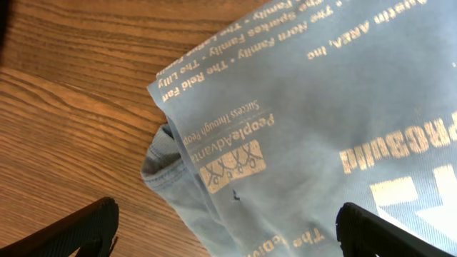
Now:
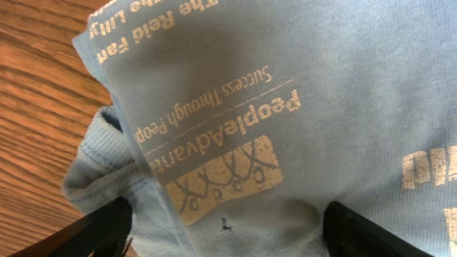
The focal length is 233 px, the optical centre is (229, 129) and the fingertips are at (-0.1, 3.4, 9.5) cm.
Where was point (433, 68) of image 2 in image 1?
[352, 99]
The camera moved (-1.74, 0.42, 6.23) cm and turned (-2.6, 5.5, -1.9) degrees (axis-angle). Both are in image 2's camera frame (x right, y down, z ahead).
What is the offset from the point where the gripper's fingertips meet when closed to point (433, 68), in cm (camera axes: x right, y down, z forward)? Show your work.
Match in image 1: (352, 99)
Lens distortion: small
Without the rotation = (352, 99) rotated by (2.6, -5.5, 1.9) degrees = (326, 93)
Parallax in x = 326 - 433 = -107 px
Pixels from centre = 326 - 229 = 97 px
Depth = (focal length * move right - pixels from centre * move ahead) / parallax = (233 * (-1.74) - 97 * 6.23) / (-107) = (-405.42 - 604.31) / (-107) = -1009.73 / (-107) = 9.4 cm
Right of the camera = (x - centre x) * depth / focal length = (433 - 229) * 9.4 / 233 = 8.2 cm
Down from the camera = (y - centre y) * depth / focal length = (68 - 129) * 9.4 / 233 = -2.5 cm
Offset = (right, down, depth) - fingertips = (8.2, -2.5, 9.4) - (-0.1, 3.4, 9.5) = (8.3, -5.9, -0.1) cm
Between the fingers? no
